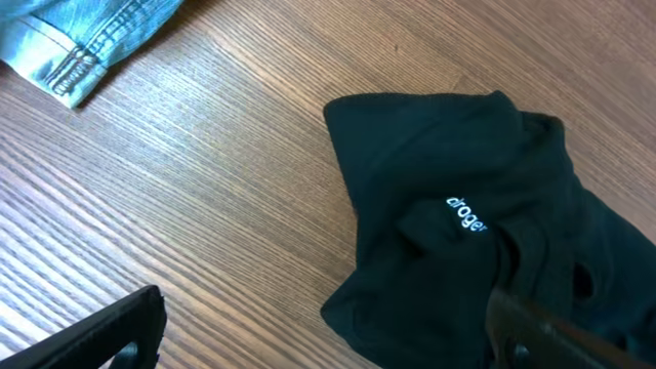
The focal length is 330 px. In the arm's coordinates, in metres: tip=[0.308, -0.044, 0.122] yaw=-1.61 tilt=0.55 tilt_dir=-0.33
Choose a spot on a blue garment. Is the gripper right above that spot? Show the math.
Blue garment: at (67, 37)
Spot straight below the gripper: (292, 247)
Offset right in the picture ≈ -0.137 m
Offset up in the picture ≈ 0.125 m
Picture right, in the arm's axes = (cos(yaw), sin(yaw)) = (cos(-1.61), sin(-1.61)) = (-0.039, -0.999)
Picture up, in the arm's axes = (-sin(yaw), cos(yaw)) = (0.999, -0.039)
Move = offset right * picture right + offset up * picture up = -0.137 * (-0.039, -0.999) + 0.125 * (0.999, -0.039) = (0.130, 0.132) m
New position = tip + move = (0.308, -0.044) + (0.130, 0.132) = (0.438, 0.088) m
Distance to move = sqrt(0.130^2 + 0.132^2) = 0.185 m
Lined up (within 0.02 m)? 0.185 >= 0.02, so no
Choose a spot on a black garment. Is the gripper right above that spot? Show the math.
Black garment: at (443, 154)
Spot straight below the gripper: (292, 247)
Offset right in the picture ≈ 0.097 m
Offset up in the picture ≈ 0.064 m
Picture right, in the arm's axes = (cos(yaw), sin(yaw)) = (cos(-1.61), sin(-1.61)) = (-0.039, -0.999)
Picture up, in the arm's axes = (-sin(yaw), cos(yaw)) = (0.999, -0.039)
Move = offset right * picture right + offset up * picture up = 0.097 * (-0.039, -0.999) + 0.064 * (0.999, -0.039) = (0.060, -0.099) m
New position = tip + move = (0.308, -0.044) + (0.060, -0.099) = (0.368, -0.143) m
Distance to move = sqrt(0.060^2 + (-0.099)^2) = 0.116 m
Lined up (within 0.02 m)? 0.116 >= 0.02, so no
